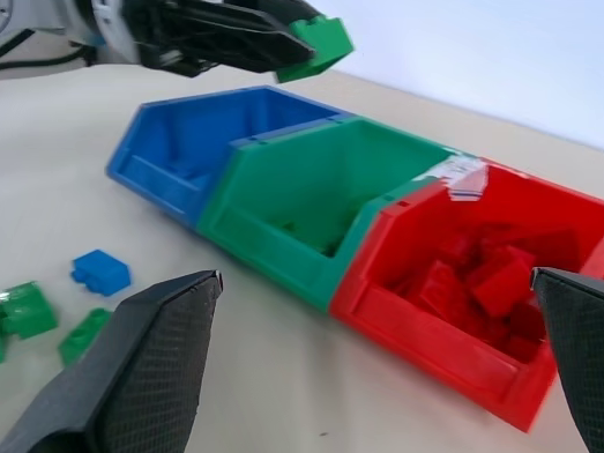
For my lab report, what is the width of the small blue block at (104,274)?
A: 0.006m
B: 0.023m
C: 0.012m
B
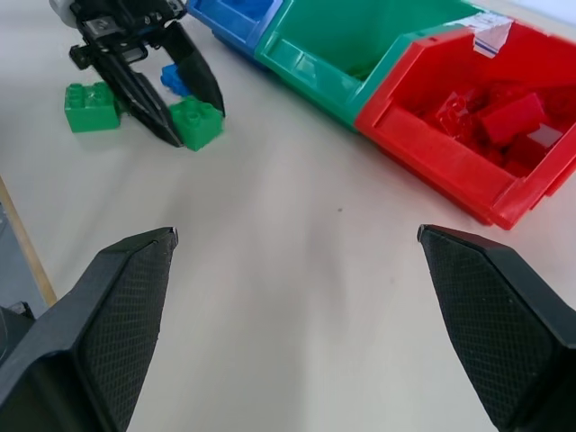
For my lab report, what is the width of the square green block at (196,119)?
A: 0.032m
B: 0.007m
C: 0.015m
A
